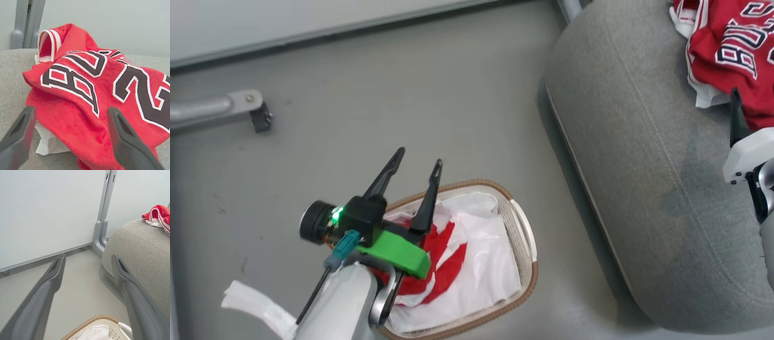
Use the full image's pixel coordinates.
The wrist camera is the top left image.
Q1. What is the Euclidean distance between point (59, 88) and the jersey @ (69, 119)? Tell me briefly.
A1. Point (59, 88) and the jersey @ (69, 119) sit about 24mm from each other.

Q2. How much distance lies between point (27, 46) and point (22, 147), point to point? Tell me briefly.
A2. The vector from point (27, 46) to point (22, 147) has a length of 535mm.

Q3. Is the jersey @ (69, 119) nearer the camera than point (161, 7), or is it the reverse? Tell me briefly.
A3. The nearer to the camera, of the jersey @ (69, 119) and point (161, 7), is the jersey @ (69, 119).

